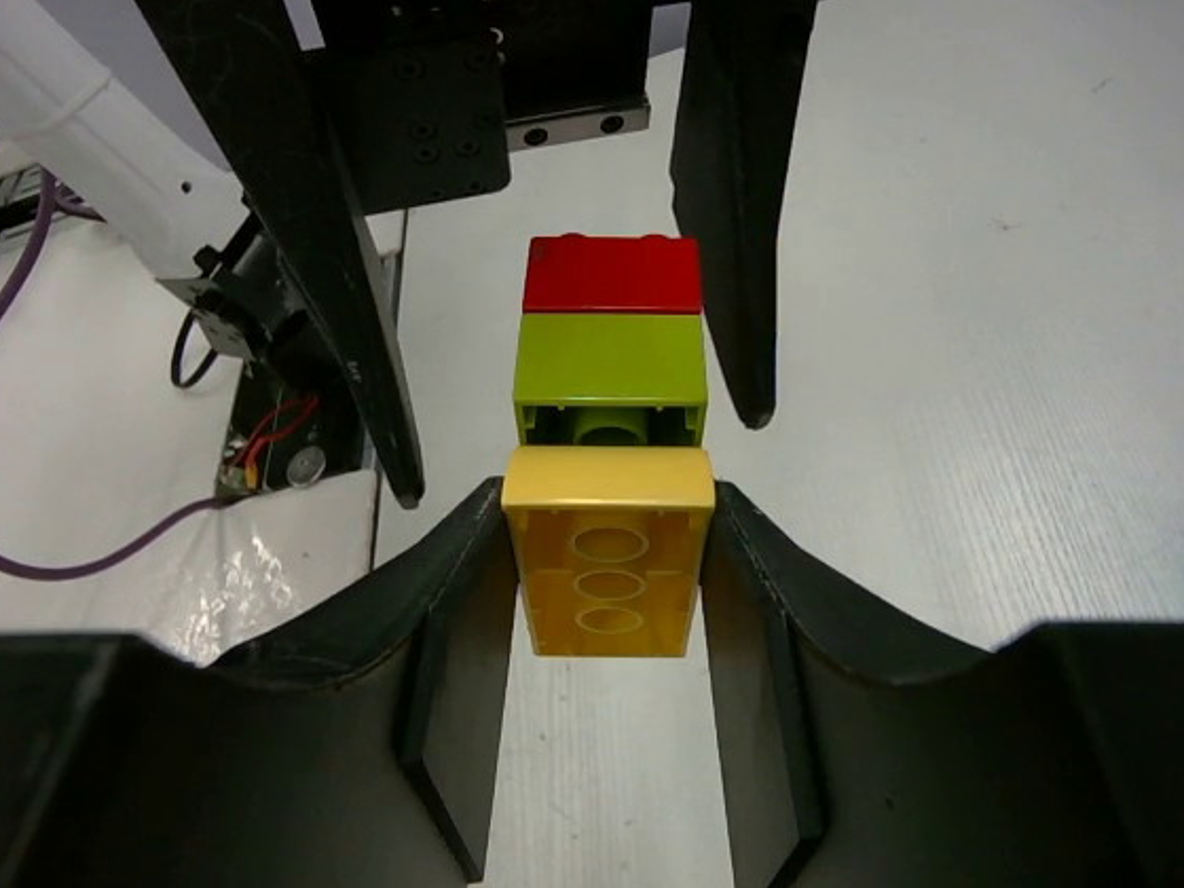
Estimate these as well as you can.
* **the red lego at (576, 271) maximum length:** 1.2 in
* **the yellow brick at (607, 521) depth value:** 5.0 in
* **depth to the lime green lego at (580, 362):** 5.4 in
